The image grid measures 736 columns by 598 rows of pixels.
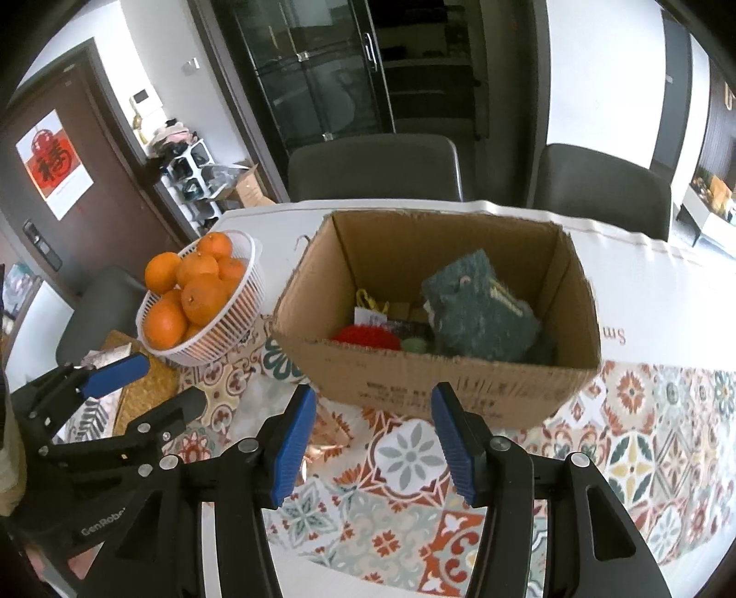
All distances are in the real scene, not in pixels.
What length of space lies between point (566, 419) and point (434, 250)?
0.24 m

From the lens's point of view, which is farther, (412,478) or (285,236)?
(285,236)

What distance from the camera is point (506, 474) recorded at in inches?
2.52

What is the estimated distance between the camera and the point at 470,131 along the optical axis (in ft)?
7.25

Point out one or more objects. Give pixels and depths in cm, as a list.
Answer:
- open cardboard box (414,374): 18.3 cm

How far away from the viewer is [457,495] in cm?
23.3

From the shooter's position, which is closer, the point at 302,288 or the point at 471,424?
the point at 471,424

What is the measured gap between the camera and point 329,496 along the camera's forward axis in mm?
255

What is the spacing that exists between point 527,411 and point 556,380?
0.222 feet

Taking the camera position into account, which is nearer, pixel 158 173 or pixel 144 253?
pixel 158 173

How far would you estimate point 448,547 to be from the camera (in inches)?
7.96

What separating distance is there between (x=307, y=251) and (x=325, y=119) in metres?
1.40

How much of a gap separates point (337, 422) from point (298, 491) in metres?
0.09

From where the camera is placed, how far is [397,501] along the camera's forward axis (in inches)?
9.51

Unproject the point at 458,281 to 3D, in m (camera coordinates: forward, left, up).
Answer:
(0.229, -0.072, 0.029)

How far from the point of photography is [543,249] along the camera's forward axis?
0.756ft

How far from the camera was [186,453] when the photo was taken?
305 millimetres

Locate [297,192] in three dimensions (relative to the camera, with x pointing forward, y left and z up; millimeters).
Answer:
(580, 168, 281)
